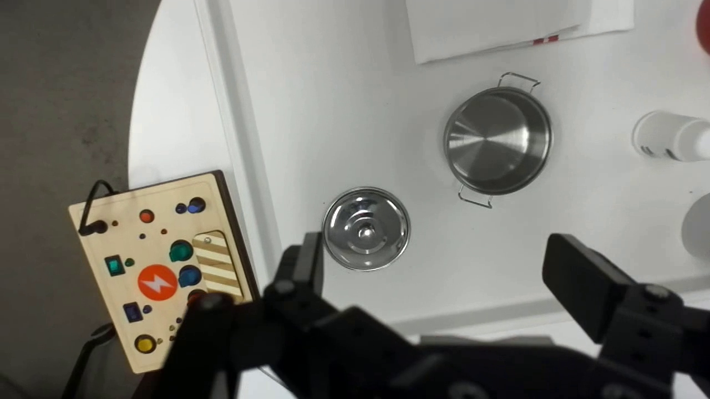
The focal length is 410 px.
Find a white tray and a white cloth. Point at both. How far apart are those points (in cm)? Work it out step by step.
White tray: at (336, 110), depth ≈ 40.6 cm
White cloth: at (457, 26), depth ≈ 38.1 cm
Difference in the image plane ≈ 13.5 cm
Depth difference = 40.6 - 38.1 = 2.5 cm
Distance = sqrt(difference in the image plane^2 + depth difference^2) = sqrt(13.5^2 + 2.5^2) = 13.7 cm
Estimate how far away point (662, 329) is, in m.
0.09
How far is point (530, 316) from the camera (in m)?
0.45
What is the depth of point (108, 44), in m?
1.07
